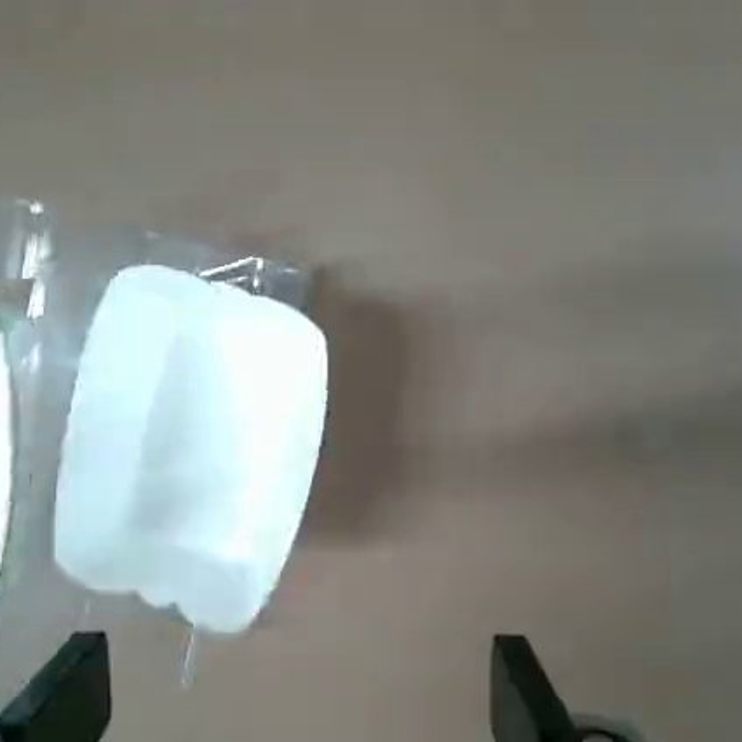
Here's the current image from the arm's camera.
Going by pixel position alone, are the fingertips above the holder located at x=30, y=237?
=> No.
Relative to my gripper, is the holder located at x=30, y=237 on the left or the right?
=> From what I can see, left.
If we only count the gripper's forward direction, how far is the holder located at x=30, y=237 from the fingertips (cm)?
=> 28.5 centimetres.
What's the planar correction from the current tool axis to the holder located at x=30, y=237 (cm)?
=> The gripper should go 19.2 centimetres to the left and 13.6 centimetres up.
